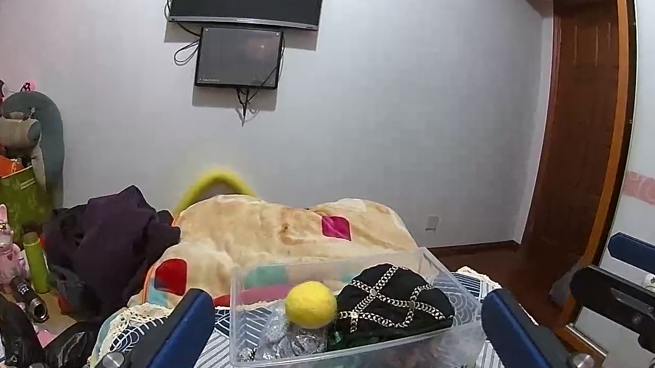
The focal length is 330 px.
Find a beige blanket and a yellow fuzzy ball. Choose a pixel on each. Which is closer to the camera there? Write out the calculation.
Beige blanket: at (226, 231), depth ≈ 80.4 cm
Yellow fuzzy ball: at (309, 305), depth ≈ 28.2 cm
Compare the depths: 28.2 < 80.4
Answer: yellow fuzzy ball
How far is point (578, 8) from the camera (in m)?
1.617
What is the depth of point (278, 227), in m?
0.858
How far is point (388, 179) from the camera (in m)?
1.888
